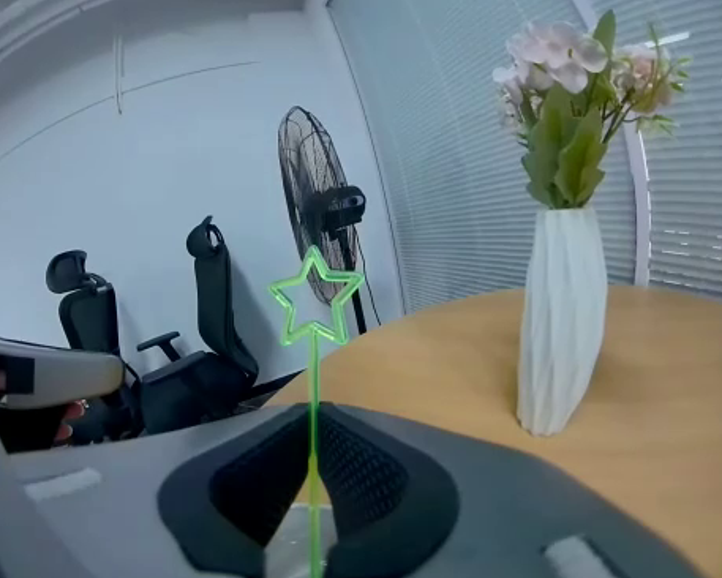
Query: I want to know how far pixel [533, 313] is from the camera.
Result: 185 mm
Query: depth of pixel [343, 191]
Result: 862 mm
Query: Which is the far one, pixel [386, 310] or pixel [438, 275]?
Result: pixel [386, 310]
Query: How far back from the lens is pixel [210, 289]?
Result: 965 mm
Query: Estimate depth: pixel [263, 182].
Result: 1228 mm
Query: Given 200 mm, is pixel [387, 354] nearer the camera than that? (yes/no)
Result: no
